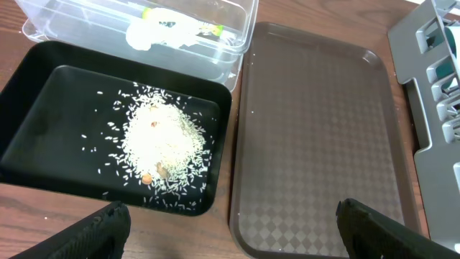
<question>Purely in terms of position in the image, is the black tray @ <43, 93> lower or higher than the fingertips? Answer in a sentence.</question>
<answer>In the image, the black tray @ <43, 93> appears higher than the fingertips.</answer>
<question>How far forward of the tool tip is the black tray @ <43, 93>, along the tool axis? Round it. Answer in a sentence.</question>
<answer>In the gripper's forward direction, the gap from the tips to the black tray @ <43, 93> measures 0.24 meters.</answer>
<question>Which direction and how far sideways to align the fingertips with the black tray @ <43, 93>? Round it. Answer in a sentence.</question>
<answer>With respect to the gripper tips, the lateral displacement of the black tray @ <43, 93> is 0.26 meters left.</answer>
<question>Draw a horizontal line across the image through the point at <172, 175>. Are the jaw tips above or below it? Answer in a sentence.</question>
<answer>In the image, the jaw tips are below the point at <172, 175>.</answer>
